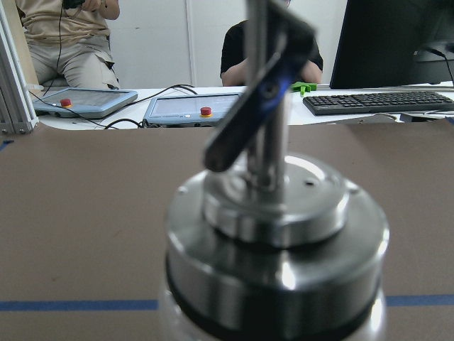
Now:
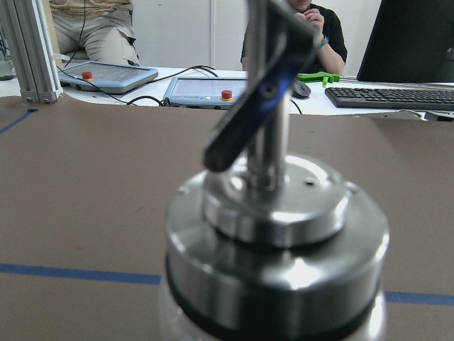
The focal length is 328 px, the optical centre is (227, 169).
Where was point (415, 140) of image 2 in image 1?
[389, 142]
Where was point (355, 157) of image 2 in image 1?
[331, 164]
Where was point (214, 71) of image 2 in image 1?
[193, 89]
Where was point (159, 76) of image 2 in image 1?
[138, 98]
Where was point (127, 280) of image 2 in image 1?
[104, 308]
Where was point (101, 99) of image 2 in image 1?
[80, 125]
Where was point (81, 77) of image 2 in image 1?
[59, 104]
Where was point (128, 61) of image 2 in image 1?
[108, 85]
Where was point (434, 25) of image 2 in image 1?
[398, 31]
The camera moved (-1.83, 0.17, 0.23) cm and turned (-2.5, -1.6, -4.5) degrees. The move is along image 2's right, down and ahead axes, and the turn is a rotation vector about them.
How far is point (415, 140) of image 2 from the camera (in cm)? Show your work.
Same point in image 1: (389, 142)
Lens distortion: small
Without the rotation = (389, 142) rotated by (2.5, 1.6, 4.5) degrees = (403, 140)
Parallax in x = 403 - 415 = -12 px
Pixels from centre = 403 - 227 = 176 px
Depth = (focal length * move right - pixels from centre * move ahead) / parallax = (328 * (-1.83) - 176 * 0.23) / (-12) = (-600.24 - 40.48) / (-12) = -640.72 / (-12) = 53.4 cm
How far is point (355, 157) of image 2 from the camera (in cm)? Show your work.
Same point in image 1: (331, 164)
Lens distortion: small
Without the rotation = (331, 164) rotated by (2.5, 1.6, 4.5) degrees = (342, 158)
Parallax in x = 342 - 355 = -13 px
Pixels from centre = 342 - 227 = 115 px
Depth = (focal length * move right - pixels from centre * move ahead) / parallax = (328 * (-1.83) - 115 * 0.23) / (-13) = (-600.24 - 26.45) / (-13) = -626.69 / (-13) = 48.2 cm
